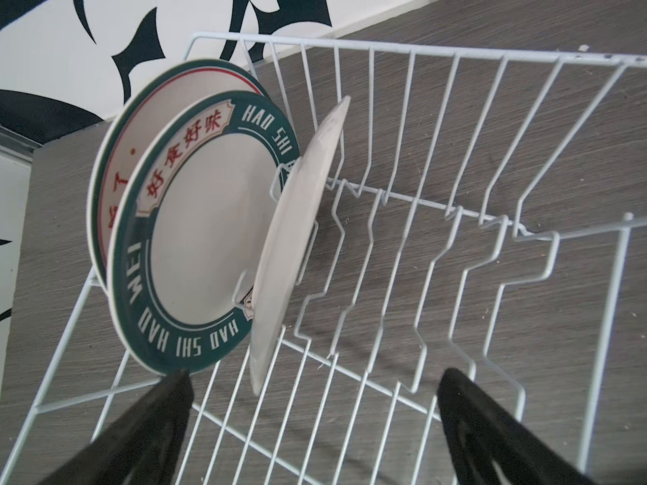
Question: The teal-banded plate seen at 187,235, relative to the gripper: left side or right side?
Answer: left

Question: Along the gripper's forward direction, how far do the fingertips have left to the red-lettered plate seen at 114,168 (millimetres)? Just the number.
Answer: 68

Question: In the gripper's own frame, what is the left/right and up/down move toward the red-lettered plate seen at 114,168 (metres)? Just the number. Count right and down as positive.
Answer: [-0.094, -0.055]

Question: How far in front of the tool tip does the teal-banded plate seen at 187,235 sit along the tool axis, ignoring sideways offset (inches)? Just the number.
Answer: 3.3

